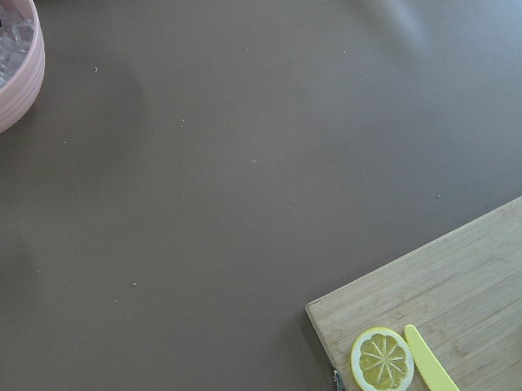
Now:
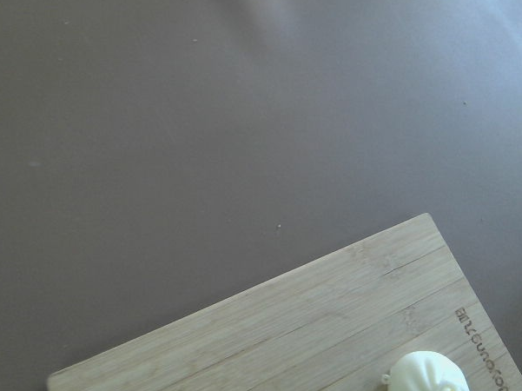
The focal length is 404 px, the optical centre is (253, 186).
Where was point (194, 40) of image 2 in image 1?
[348, 53]
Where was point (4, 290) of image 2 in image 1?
[259, 250]
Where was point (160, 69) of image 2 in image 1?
[327, 79]
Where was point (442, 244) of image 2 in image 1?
out of view
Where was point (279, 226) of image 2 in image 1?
[440, 195]
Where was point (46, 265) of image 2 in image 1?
[282, 231]
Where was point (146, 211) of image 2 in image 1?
[341, 190]
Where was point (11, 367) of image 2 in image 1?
[276, 301]
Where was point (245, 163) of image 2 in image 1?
[405, 149]
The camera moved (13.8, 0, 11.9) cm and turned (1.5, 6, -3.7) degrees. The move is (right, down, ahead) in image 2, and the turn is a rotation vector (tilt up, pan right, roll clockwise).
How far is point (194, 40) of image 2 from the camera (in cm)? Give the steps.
Match in image 1: (348, 53)
Lens distortion: small
Corrected for the turn = (348, 53) rotated by (-1.5, -6, 3.7) degrees = (311, 72)
Parallax in x = 311 - 194 = 117 px
Pixels from centre = 311 - 253 = 58 px
Depth = (focal length * move right - pixels from centre * move ahead) / parallax = (404 * 13.8 - 58 * 11.9) / 117 = (5575.2 - 690.2) / 117 = 4885 / 117 = 41.8 cm
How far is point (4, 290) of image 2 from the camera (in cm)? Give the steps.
Match in image 1: (259, 250)
Lens distortion: small
Corrected for the turn = (259, 250) rotated by (-1.5, -6, 3.7) degrees = (212, 260)
Parallax in x = 212 - 4 = 208 px
Pixels from centre = 212 - 253 = -41 px
Depth = (focal length * move right - pixels from centre * move ahead) / parallax = (404 * 13.8 - (-41) * 11.9) / 208 = (5575.2 - (-487.9)) / 208 = 6063.1 / 208 = 29.1 cm
